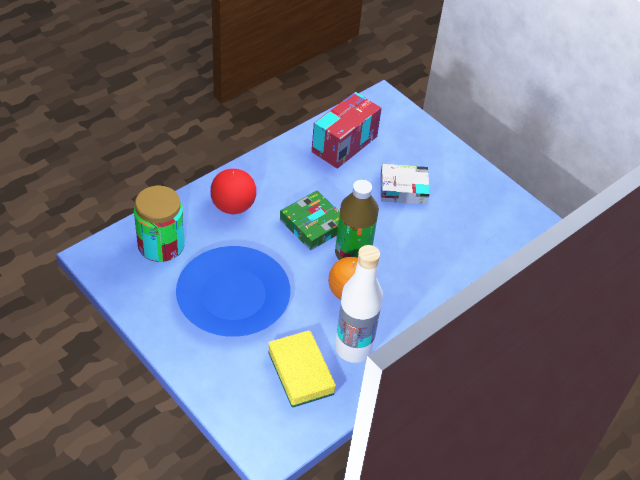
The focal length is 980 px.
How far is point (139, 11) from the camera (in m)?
3.545
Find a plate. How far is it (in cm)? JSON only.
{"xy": [233, 291], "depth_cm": 160.2}
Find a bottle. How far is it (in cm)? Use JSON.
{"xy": [360, 309], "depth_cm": 142.8}
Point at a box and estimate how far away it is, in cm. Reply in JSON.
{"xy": [311, 219], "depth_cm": 168.5}
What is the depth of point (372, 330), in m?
1.481
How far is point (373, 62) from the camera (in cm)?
344.7
